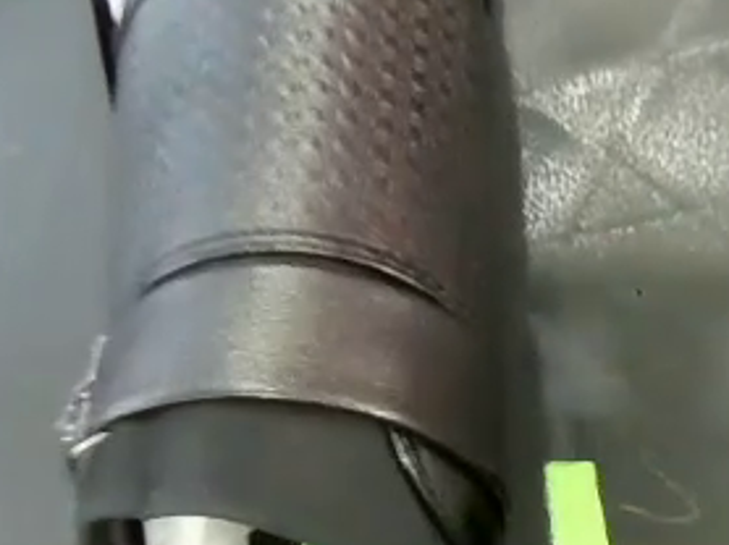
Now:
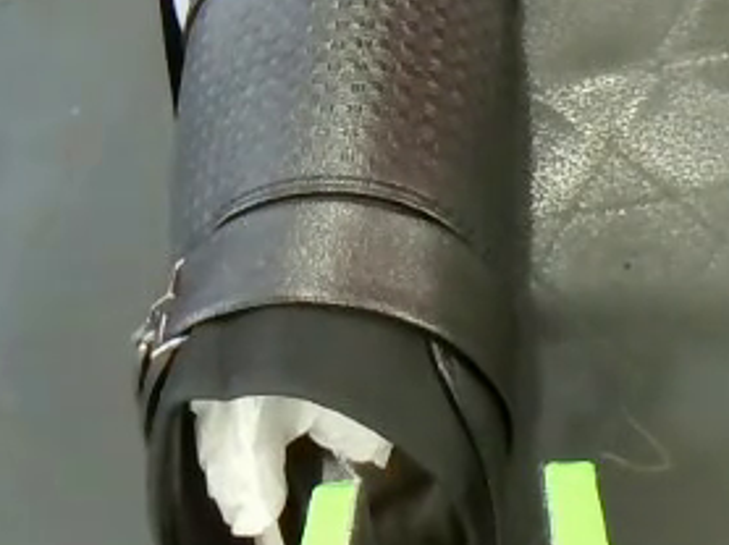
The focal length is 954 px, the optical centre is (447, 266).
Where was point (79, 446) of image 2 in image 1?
[49, 513]
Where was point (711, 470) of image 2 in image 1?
out of view
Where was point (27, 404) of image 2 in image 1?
out of view
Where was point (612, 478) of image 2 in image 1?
[632, 530]
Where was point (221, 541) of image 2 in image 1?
out of view
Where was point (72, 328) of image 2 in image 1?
[30, 387]
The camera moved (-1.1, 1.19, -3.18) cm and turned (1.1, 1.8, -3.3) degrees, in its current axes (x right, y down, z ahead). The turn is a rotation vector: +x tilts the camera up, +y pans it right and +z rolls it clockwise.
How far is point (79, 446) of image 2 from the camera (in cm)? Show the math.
In image 1: (49, 513)
Lens distortion: too large to triangulate
Estimated depth ≈ 26.8 cm
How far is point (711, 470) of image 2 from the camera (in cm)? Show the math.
In image 1: out of view, so can't triangulate
Estimated depth ≈ 24.1 cm
